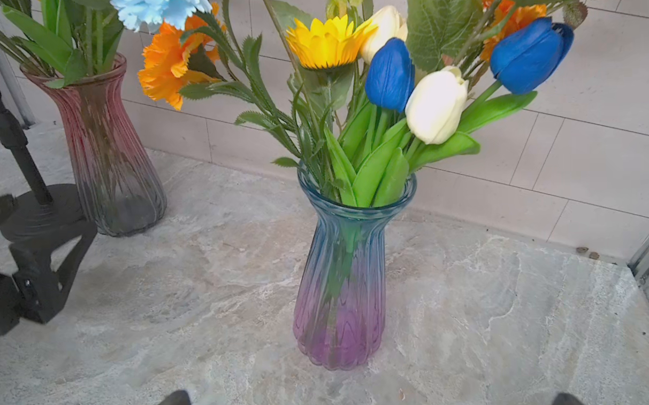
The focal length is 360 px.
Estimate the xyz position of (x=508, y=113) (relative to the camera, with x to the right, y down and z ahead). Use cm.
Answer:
(12.8, -5.8, 23.4)

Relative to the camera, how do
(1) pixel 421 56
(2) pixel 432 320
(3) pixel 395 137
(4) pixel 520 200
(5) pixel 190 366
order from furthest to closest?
1. (4) pixel 520 200
2. (2) pixel 432 320
3. (5) pixel 190 366
4. (3) pixel 395 137
5. (1) pixel 421 56

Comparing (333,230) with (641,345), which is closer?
(333,230)

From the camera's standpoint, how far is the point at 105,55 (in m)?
0.435

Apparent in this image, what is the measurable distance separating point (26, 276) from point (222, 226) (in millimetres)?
248

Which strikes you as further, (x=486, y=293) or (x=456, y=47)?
(x=486, y=293)

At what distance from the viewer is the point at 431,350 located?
42.0 cm

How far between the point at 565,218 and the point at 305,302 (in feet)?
1.502

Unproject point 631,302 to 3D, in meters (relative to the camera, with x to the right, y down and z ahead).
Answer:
(0.448, 0.137, 0.471)

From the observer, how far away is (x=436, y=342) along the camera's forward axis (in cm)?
42.8

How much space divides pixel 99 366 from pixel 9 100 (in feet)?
2.047

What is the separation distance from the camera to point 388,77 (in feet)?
0.741

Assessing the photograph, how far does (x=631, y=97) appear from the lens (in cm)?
43.0

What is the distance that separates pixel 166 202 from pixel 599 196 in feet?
2.234

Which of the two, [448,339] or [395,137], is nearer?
[395,137]

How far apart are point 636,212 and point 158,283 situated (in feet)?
2.302

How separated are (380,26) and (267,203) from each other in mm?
397

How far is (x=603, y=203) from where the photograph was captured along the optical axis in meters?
0.515

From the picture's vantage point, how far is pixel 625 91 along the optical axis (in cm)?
42.9

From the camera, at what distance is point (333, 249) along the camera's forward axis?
1.075 ft

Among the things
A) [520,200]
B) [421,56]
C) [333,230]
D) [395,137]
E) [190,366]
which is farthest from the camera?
[520,200]

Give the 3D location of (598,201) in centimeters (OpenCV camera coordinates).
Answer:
(43.5, -0.1, 51.6)

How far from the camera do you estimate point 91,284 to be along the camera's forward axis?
0.490 metres
